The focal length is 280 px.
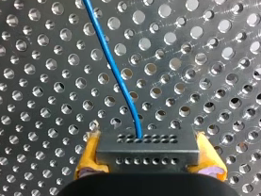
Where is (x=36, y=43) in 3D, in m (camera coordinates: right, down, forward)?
(-0.076, -0.044, 0.236)

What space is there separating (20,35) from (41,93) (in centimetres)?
5.1

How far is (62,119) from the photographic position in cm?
25.4

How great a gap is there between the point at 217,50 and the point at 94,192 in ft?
0.548

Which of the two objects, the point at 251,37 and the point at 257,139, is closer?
the point at 251,37

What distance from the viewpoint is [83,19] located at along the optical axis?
8.76 inches

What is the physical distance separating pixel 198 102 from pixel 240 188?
0.289 feet

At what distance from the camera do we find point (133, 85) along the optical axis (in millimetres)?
232

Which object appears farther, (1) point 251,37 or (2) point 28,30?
(2) point 28,30

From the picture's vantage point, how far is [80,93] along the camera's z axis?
24.3 centimetres

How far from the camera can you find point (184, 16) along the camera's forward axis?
8.22 inches

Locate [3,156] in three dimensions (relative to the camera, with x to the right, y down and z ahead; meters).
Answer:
(-0.122, 0.057, 0.278)

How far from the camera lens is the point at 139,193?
0.074 metres

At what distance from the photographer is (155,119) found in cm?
23.8

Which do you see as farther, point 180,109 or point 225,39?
point 180,109

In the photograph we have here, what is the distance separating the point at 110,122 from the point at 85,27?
0.081 m

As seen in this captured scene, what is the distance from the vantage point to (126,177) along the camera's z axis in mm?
79
